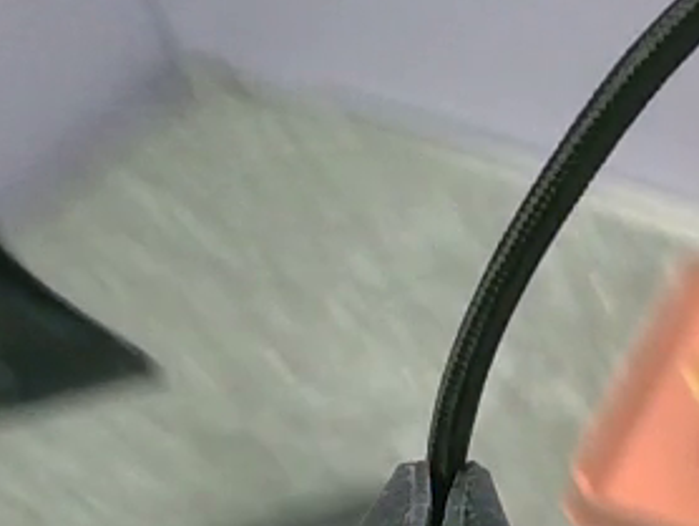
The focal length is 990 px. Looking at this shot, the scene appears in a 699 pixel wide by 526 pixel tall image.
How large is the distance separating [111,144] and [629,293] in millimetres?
512

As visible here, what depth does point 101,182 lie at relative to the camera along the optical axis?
940 mm

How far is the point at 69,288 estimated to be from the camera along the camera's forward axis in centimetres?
84.2

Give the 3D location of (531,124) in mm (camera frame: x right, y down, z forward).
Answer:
(155, -116, 840)

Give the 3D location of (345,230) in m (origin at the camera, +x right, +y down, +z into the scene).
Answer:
(-0.002, -0.026, 0.837)

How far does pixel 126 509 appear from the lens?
672 millimetres

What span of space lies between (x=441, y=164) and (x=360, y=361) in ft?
0.75

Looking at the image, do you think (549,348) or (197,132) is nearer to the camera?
(549,348)

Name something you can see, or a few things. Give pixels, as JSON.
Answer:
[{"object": "thin black cable", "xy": [667, 26]}]

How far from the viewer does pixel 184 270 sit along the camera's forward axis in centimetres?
83.5

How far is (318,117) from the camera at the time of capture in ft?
3.14

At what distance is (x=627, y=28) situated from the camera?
715 mm

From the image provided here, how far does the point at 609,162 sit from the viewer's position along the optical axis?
811 mm

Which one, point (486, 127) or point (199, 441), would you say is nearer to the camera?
point (199, 441)

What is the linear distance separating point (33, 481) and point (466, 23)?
1.564 ft

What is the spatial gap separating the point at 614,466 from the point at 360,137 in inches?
16.96

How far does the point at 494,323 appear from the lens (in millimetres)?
134

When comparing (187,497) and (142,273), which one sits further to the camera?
(142,273)
